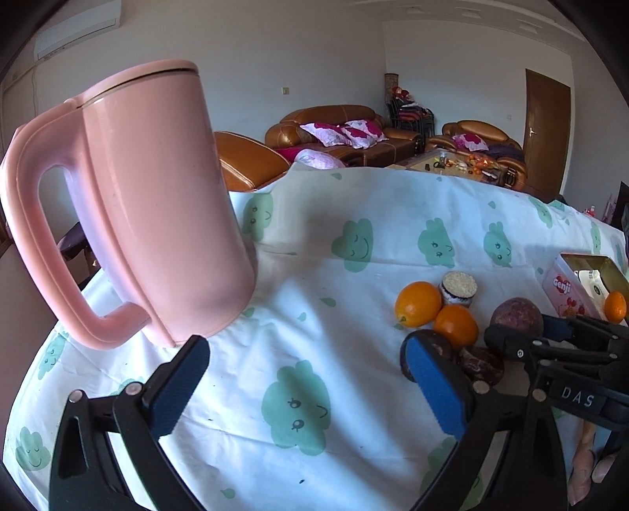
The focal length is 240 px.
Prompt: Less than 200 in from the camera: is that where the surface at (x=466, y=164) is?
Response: Yep

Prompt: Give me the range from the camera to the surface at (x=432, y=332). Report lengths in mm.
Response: 147 mm

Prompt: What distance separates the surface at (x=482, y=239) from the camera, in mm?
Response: 237 mm

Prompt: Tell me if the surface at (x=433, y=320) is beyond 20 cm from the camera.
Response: Nope

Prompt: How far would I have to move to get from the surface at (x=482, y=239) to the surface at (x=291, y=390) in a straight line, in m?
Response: 0.270 m

